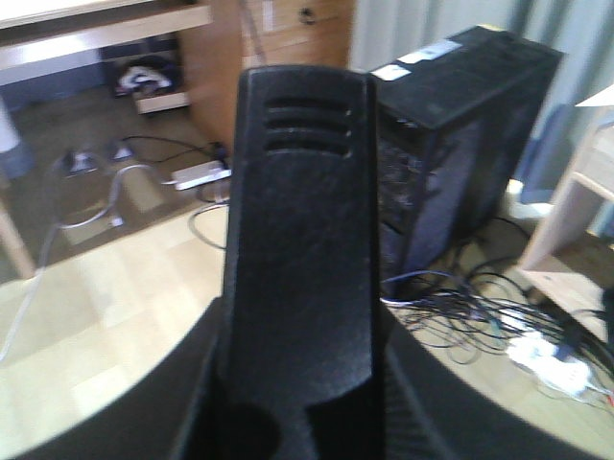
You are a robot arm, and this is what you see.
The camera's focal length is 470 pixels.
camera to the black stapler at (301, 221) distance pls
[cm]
10.1

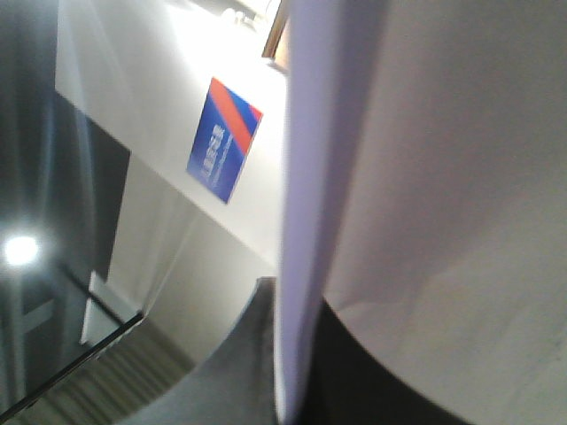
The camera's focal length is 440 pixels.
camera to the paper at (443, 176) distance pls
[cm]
41.9

